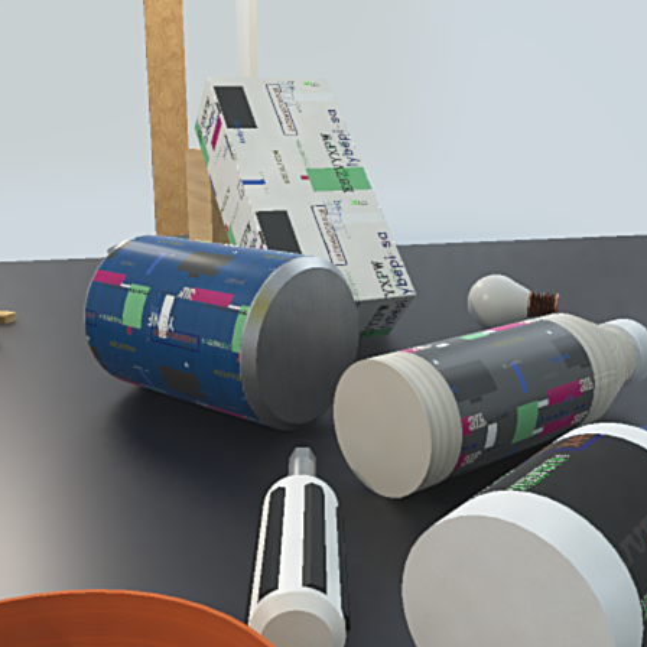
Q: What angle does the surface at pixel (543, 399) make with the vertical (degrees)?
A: 9
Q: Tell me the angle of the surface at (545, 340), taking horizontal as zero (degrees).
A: 29
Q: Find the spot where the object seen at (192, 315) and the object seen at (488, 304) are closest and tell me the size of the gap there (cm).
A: 15.4
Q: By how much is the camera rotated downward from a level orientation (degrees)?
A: 14
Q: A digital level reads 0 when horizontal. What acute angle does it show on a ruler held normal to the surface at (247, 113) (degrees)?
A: 45
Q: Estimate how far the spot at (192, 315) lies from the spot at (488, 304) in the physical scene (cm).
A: 22.7
